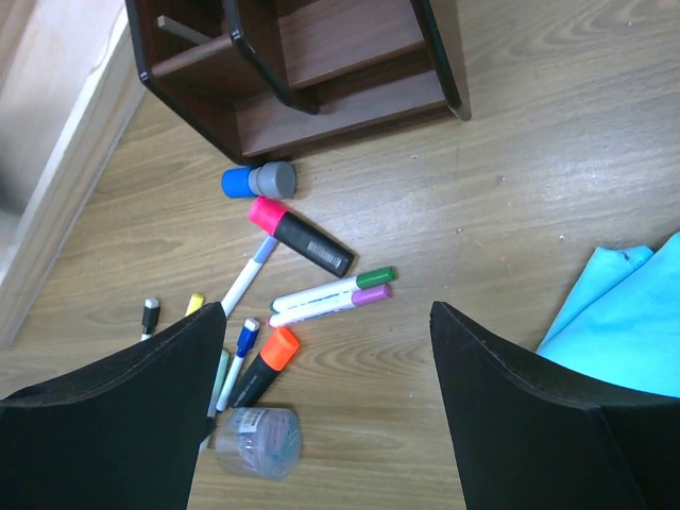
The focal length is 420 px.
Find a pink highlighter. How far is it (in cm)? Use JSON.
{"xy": [304, 240], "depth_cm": 36.1}
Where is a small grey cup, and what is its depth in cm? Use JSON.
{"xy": [276, 177], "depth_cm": 35.0}
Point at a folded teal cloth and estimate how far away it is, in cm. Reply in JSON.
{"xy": [627, 308], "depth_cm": 25.4}
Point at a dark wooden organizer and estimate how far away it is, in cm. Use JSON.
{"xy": [308, 64], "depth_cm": 26.7}
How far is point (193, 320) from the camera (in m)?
0.12
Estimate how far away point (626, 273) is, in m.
0.26
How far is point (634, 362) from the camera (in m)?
0.25
